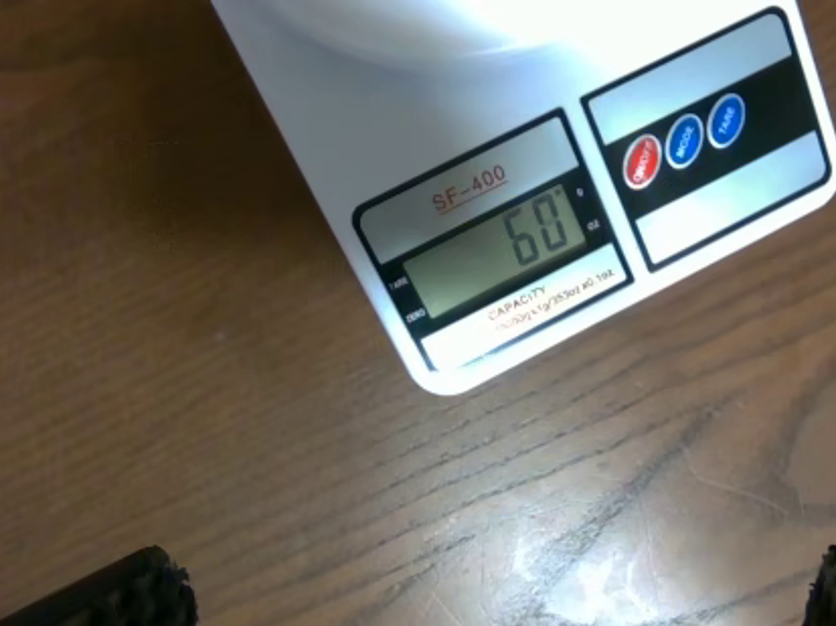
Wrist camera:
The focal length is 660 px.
Checking: how far is the white digital scale seen at (x=553, y=148) from my camera right now, in mm? No need to be exact. About 187 mm
Is the display seen at (x=527, y=240)'s width under 7.5 mm? Return a boolean. False
Not the pixel distance, the real one: how far is the white digital scale seen at (x=553, y=148) from the display seen at (x=527, y=240), in mm? No need to be exact. About 27 mm
What's the biggest dimension of the display seen at (x=527, y=240), in mm? No need to be exact. About 50 mm
